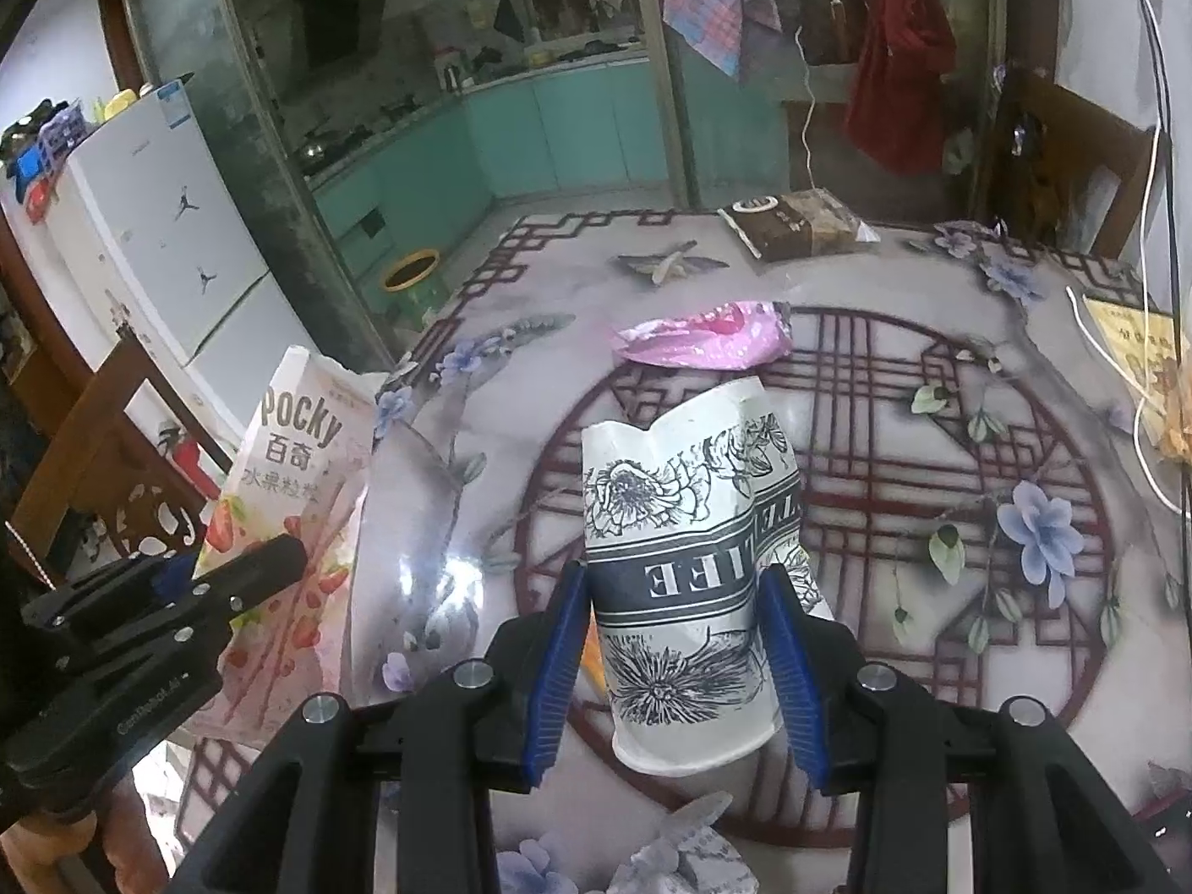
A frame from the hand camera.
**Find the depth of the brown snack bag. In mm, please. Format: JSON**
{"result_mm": 511}

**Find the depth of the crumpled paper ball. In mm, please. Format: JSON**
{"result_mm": 166}

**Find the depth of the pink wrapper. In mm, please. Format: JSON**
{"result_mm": 423}

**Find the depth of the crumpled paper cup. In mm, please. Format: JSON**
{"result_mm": 106}

